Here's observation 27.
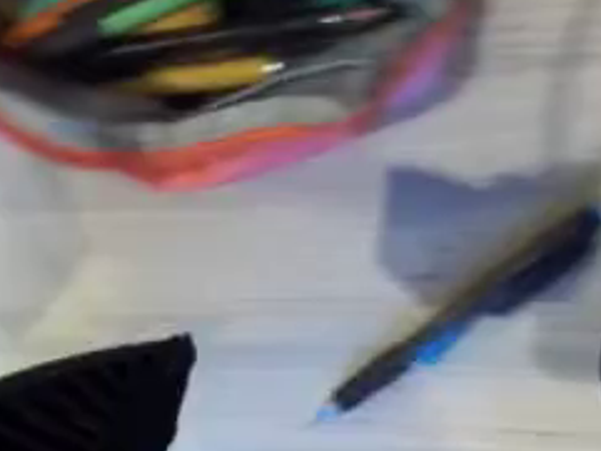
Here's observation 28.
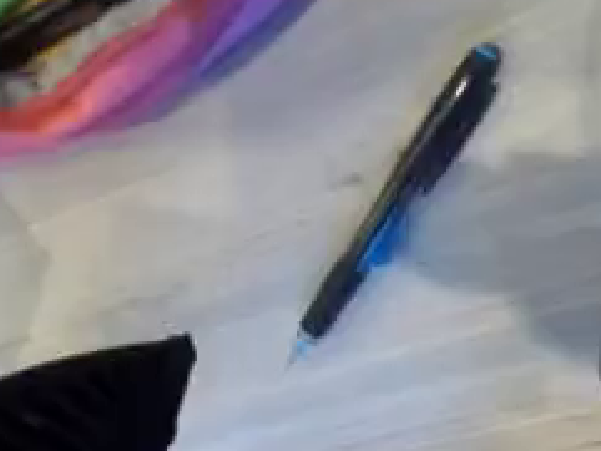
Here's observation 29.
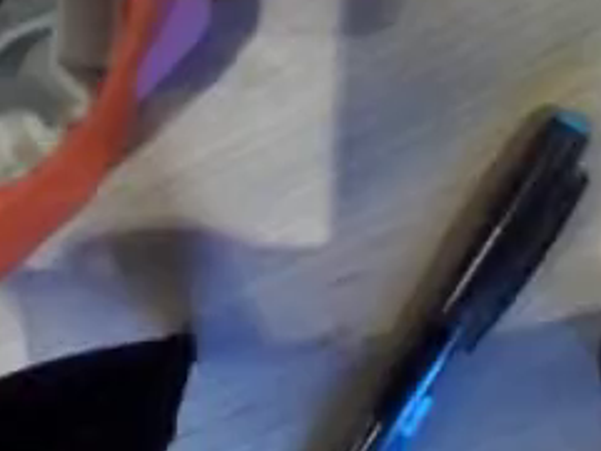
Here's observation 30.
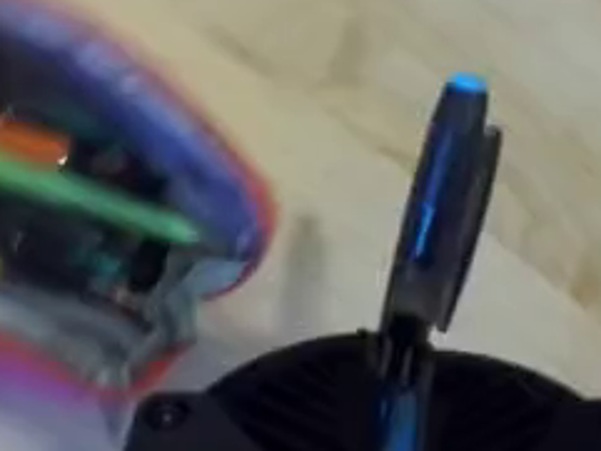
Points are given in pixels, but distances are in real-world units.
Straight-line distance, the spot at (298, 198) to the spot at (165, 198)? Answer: Just about 7.0 centimeters.
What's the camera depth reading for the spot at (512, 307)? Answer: Approximately 40.0 centimeters.
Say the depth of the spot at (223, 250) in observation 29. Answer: Somewhere near 20.3 centimeters.
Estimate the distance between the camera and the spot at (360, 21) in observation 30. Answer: Roughly 39.5 centimeters.
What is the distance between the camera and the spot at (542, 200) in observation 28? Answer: Estimated at 31.9 centimeters.
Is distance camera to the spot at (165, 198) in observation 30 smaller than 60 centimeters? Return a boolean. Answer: true
